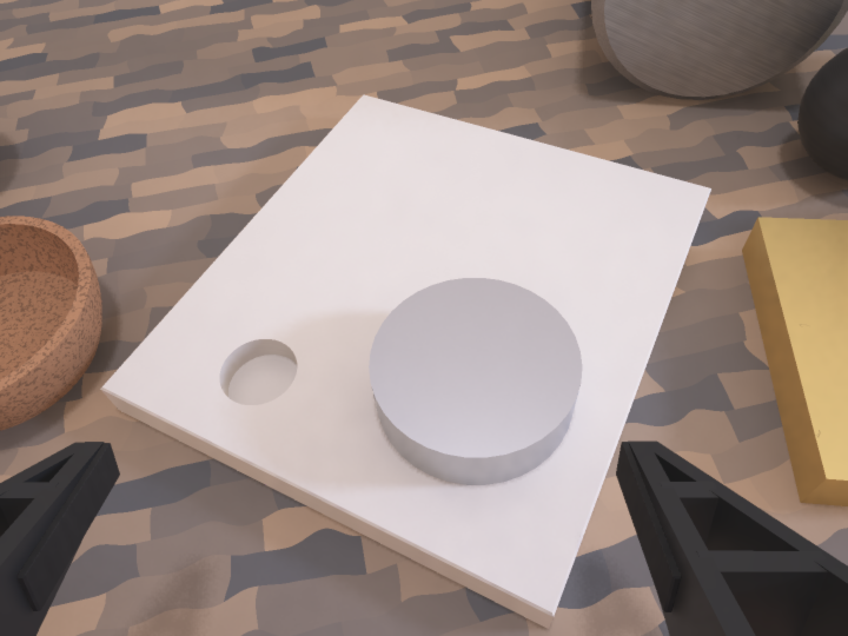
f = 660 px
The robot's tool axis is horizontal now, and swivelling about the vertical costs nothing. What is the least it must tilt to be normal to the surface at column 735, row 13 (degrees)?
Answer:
0
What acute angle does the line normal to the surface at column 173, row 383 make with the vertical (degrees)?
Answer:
0
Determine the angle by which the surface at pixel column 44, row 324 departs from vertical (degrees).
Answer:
90
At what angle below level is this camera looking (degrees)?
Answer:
54
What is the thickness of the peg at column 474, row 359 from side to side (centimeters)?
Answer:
4
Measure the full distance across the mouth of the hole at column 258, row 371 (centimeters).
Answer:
2
